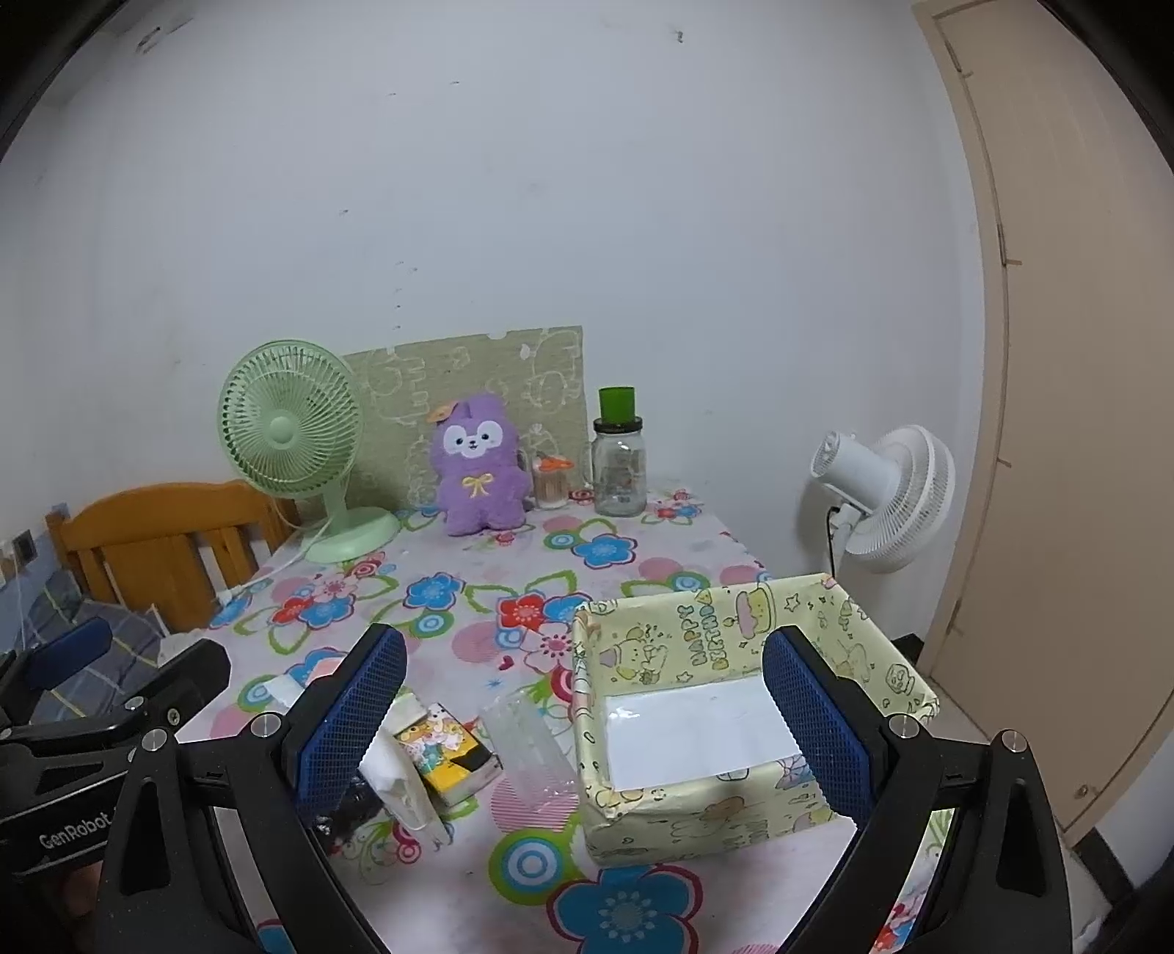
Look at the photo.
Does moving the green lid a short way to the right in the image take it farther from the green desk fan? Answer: yes
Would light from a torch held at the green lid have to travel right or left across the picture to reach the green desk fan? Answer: left
